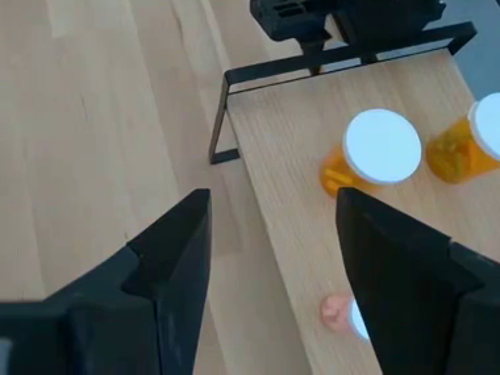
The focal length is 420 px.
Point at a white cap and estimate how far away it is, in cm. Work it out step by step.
Location: (380, 142)
Opposite edges: (353, 118), (409, 174)
Size in pixels = √((409 - 353)² + (174 - 118)²) = 79 px
Real size ≈ 4.5 cm
Depth = focal length · real size / size in pixels = 420 · 4.5 / 79 = 23.9 cm
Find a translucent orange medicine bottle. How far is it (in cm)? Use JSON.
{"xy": [495, 138], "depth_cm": 26.0}
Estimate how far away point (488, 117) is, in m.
0.265
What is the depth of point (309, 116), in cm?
31.7
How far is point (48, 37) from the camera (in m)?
0.478
